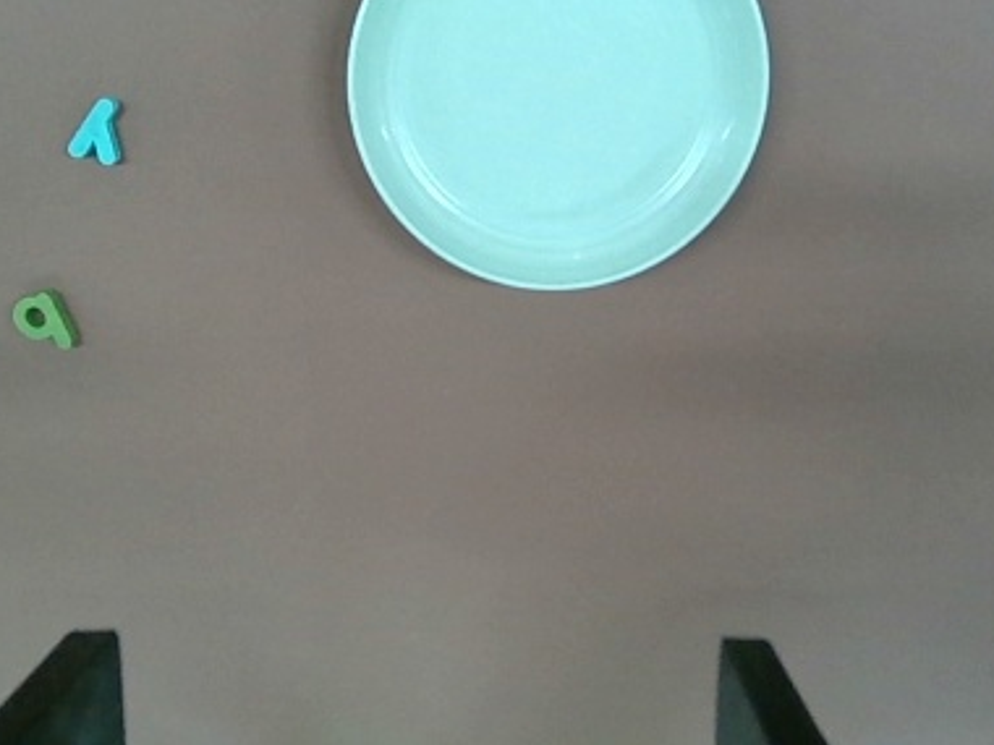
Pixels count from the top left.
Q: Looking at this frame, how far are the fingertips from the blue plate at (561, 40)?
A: Estimated at 37.5 centimeters.
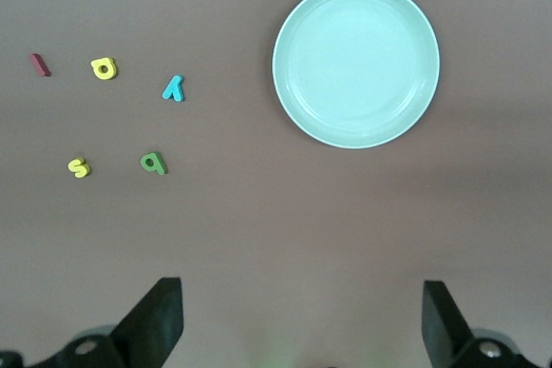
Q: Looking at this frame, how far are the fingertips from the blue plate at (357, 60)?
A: Estimated at 37.7 centimeters.
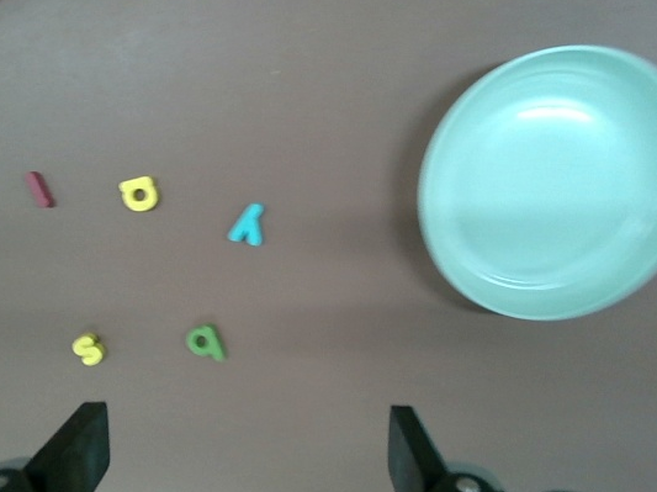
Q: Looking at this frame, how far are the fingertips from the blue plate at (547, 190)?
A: Estimated at 30.8 centimeters.
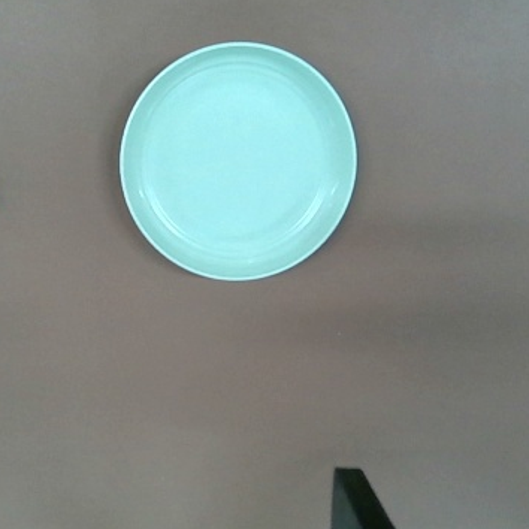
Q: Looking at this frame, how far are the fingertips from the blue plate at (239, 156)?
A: Estimated at 37.6 centimeters.
